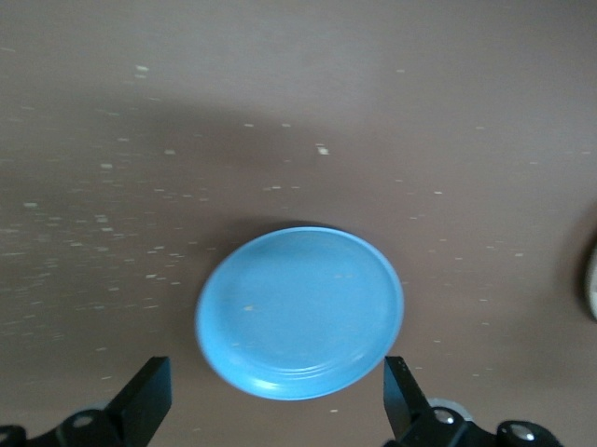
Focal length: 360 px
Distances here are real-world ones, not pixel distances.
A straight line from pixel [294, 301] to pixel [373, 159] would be 0.158 meters long.
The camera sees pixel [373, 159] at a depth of 0.328 meters.
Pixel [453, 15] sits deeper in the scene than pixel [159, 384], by 0.155 meters.
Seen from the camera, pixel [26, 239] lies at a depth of 0.305 meters.
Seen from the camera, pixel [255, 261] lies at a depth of 0.338 meters.
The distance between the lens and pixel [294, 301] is 0.363 meters.
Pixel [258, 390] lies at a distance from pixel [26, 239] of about 0.259 meters.
